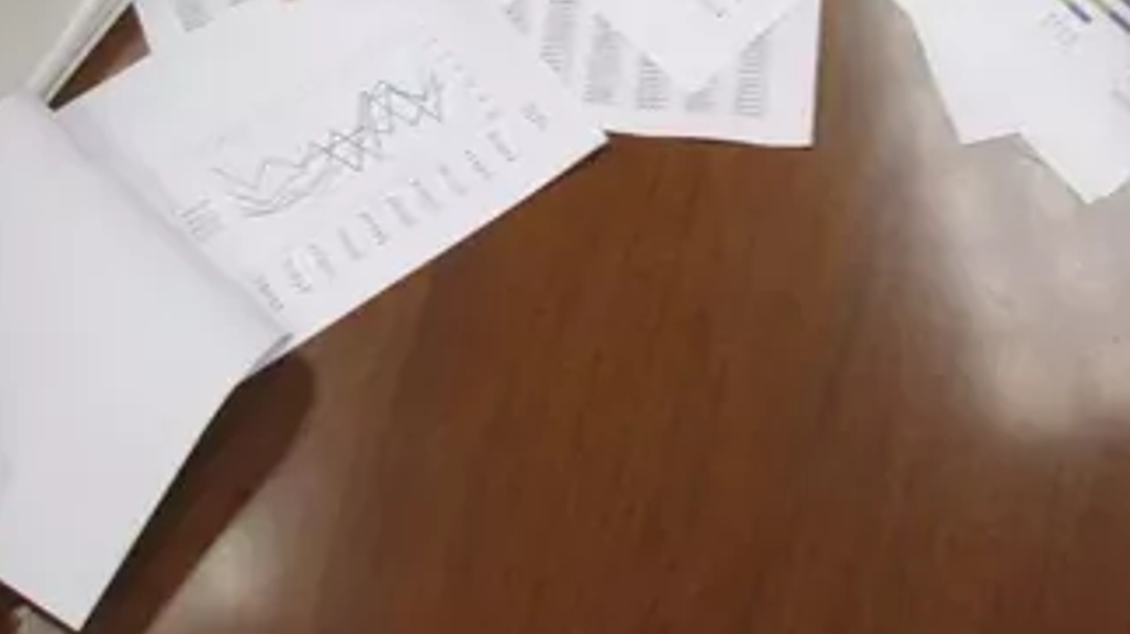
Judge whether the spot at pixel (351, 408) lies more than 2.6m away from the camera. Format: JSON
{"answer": false}
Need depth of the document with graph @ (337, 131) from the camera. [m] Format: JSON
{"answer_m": 1.5}
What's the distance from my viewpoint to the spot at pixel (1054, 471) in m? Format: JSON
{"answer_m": 1.4}
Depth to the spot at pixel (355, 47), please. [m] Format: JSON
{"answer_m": 1.5}
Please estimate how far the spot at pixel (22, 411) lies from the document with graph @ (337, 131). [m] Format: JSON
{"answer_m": 0.2}
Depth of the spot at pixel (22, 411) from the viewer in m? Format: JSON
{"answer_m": 1.3}
